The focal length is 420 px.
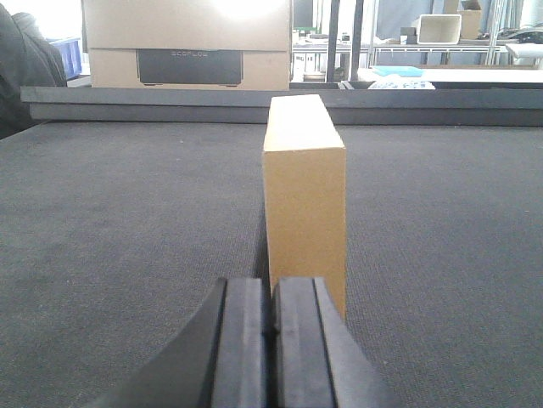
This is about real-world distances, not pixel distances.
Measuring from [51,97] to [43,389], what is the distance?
2.832 feet

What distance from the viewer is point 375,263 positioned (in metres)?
0.426

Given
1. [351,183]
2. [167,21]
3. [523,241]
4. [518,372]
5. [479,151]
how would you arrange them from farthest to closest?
[167,21] → [479,151] → [351,183] → [523,241] → [518,372]

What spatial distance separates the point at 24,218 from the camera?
526 mm

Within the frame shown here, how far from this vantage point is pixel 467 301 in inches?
14.47

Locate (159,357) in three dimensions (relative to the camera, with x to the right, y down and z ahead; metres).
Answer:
(-0.021, 0.035, 0.086)

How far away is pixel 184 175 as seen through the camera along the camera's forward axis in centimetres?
66.5

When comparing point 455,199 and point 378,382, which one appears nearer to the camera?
point 378,382

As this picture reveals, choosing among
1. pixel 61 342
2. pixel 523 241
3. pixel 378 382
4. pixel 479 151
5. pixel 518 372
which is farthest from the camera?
pixel 479 151

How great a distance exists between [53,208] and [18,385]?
0.309m

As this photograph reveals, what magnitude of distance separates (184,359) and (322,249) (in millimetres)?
173

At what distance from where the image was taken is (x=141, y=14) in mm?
946

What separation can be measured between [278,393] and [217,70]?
3.162 ft

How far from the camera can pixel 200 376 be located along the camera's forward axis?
0.254 feet

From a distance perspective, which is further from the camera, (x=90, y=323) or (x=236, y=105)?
(x=236, y=105)

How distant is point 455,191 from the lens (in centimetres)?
60.2

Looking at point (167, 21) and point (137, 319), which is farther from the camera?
point (167, 21)

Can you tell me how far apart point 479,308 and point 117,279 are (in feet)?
1.058

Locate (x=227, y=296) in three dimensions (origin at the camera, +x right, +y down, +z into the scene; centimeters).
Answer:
(-0.9, 2.7, 10.4)

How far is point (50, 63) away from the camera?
4.369 ft

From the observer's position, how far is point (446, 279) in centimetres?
40.0

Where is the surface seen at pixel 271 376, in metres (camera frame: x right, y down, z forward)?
(0.001, 0.037, 0.083)

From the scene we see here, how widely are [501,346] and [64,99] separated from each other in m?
0.991
